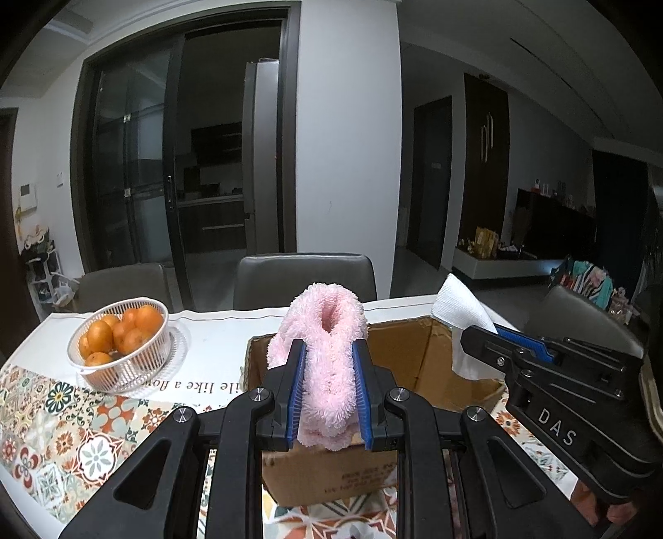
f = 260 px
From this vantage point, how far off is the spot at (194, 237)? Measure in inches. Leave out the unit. 118
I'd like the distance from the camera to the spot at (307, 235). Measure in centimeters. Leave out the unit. 137
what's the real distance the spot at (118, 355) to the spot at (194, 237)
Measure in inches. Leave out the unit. 120
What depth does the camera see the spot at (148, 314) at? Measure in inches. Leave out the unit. 16
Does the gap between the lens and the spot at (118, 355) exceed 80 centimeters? Nope.
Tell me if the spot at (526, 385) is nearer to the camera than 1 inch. Nope.
